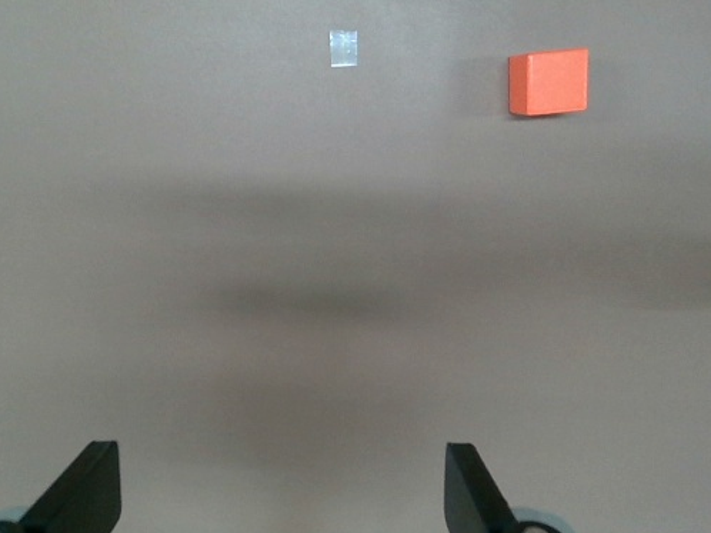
Query: What move do the gripper fingers need, in their own frame, to reach the orange-red cube? (Unit: meters) Roughly is fine. Format: JSON Use signs: + is right and down and forward.
Result: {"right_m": 0.20, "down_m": -0.17, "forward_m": 0.30}
